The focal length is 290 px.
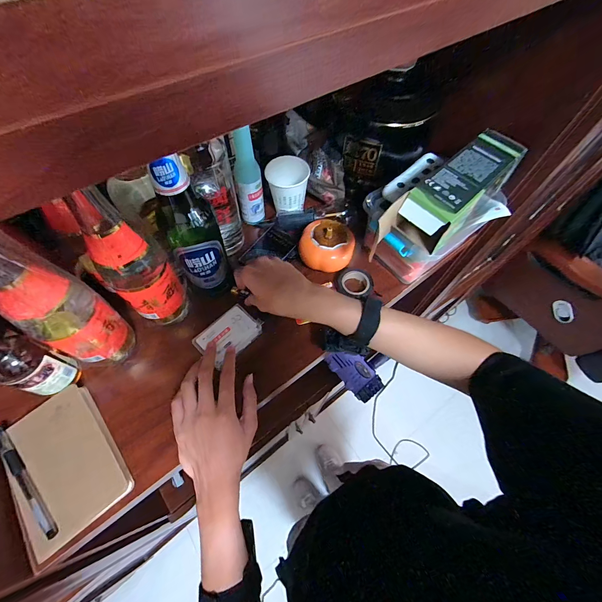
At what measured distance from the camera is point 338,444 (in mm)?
1528

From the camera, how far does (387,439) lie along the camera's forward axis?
1.287m

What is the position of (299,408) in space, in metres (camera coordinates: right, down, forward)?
(-0.003, 0.288, 0.770)

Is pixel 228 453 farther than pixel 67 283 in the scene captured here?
Yes

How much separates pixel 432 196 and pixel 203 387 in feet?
1.186

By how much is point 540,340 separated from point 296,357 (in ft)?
5.921

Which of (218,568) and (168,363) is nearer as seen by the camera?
(218,568)

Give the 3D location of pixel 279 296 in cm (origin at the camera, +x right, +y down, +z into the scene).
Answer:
(-2.6, -0.6, 34.2)

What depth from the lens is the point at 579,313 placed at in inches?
49.64

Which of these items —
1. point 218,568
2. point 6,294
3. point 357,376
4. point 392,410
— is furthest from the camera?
point 392,410

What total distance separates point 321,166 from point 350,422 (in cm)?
135.4

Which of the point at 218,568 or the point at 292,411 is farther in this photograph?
the point at 292,411

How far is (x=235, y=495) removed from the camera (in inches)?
13.10

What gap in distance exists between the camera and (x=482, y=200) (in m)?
0.435

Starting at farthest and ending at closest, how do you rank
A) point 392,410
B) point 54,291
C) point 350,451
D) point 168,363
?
1. point 350,451
2. point 392,410
3. point 168,363
4. point 54,291

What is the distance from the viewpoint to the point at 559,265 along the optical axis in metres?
1.225

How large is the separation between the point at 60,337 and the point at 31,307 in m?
0.063

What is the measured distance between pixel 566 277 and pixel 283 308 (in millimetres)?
1438

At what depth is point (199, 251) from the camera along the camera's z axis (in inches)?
14.17

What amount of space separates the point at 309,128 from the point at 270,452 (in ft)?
2.785

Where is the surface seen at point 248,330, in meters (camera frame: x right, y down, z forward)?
(-0.076, 0.043, 0.409)

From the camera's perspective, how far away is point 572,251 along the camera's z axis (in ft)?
3.880

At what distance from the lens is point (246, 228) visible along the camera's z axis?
0.571 m
